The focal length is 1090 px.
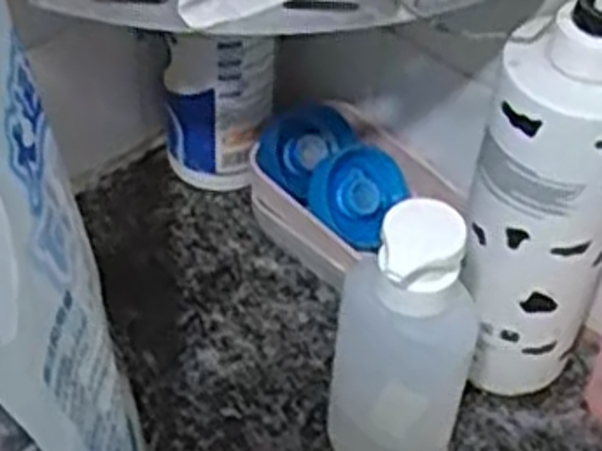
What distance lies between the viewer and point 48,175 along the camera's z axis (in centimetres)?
38.6

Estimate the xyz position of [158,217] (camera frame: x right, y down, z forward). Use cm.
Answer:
(-8.7, -0.5, 65.9)

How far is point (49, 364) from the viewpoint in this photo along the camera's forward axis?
1.220 feet

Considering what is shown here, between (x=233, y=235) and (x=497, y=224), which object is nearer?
(x=497, y=224)

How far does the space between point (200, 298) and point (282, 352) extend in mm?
58

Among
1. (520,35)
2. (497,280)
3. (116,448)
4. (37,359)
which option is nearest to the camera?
(37,359)

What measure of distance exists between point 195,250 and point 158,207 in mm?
43

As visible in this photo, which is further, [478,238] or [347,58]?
[347,58]

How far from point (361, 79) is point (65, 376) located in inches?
12.63

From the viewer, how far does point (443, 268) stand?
438 mm

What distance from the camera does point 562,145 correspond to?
1.500 feet

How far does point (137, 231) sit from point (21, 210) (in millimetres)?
298

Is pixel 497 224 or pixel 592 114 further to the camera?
pixel 497 224

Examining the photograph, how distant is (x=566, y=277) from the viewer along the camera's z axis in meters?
0.514

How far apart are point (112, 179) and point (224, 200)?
0.239 ft

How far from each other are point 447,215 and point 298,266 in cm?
20.6

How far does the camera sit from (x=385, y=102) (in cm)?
64.1

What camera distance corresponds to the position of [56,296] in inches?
14.87

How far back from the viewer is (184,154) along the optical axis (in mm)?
655

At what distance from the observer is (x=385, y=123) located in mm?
646

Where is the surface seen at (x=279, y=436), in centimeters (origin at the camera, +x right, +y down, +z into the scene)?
(-1.1, 10.8, 55.9)

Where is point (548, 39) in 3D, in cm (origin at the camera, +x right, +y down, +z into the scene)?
(10.4, -7.8, 46.2)

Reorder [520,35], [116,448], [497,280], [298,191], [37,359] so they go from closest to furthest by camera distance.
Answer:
[37,359] → [116,448] → [520,35] → [497,280] → [298,191]
